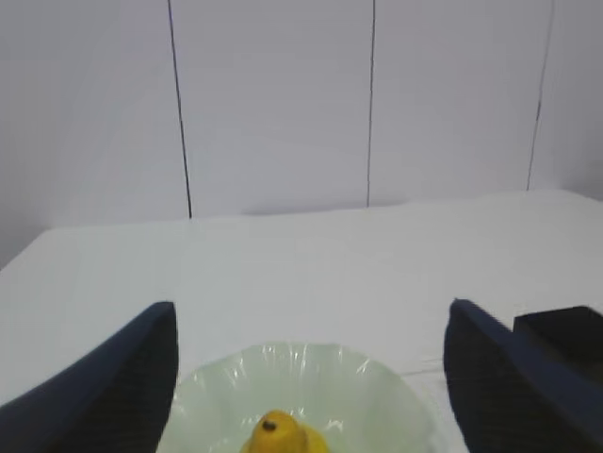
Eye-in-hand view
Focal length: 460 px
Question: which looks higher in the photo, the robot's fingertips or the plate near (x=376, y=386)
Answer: The robot's fingertips are higher in the photo.

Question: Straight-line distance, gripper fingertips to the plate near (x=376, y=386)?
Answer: 12.6 in, roughly.

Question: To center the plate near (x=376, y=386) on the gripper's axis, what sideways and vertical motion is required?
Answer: Move the gripper 2.4 in right and 8.6 in down.

